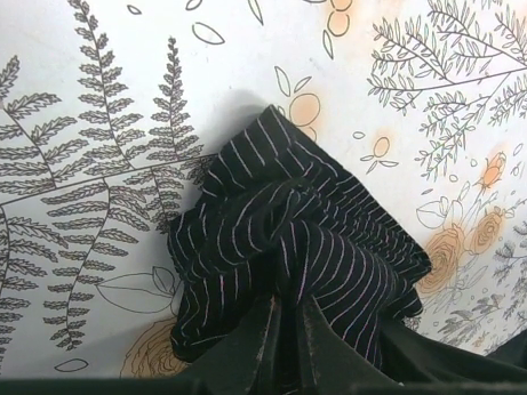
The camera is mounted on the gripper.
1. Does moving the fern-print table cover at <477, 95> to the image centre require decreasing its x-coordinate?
Yes
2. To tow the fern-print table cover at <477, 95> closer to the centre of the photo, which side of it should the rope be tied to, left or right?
Left
